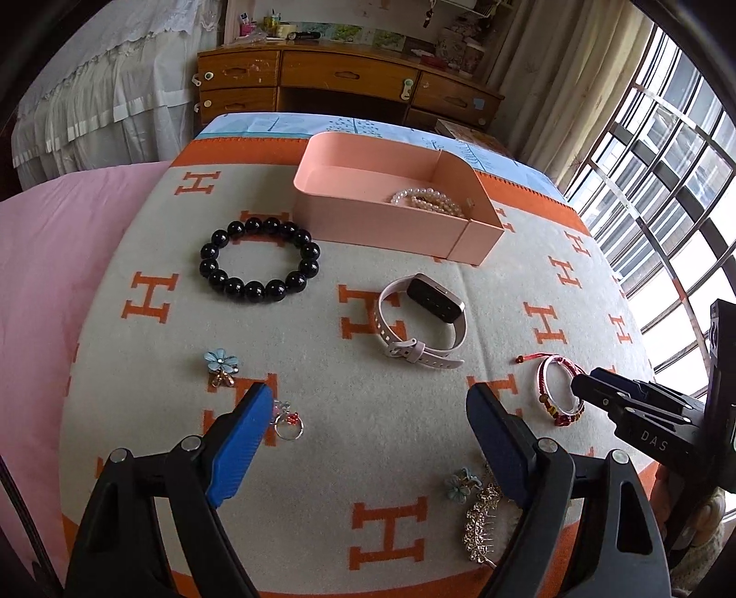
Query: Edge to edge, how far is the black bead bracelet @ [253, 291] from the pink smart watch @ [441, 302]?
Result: around 48 mm
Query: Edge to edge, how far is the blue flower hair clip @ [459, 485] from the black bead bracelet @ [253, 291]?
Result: around 155 mm
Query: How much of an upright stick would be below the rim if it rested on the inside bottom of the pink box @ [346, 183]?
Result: around 44 mm
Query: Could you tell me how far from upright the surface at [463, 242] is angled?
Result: around 0 degrees
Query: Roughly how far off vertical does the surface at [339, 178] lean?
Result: around 88 degrees
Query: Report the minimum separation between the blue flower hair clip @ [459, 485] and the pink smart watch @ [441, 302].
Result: around 67 mm
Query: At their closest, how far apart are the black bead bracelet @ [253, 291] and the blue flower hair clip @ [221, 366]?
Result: around 39 mm
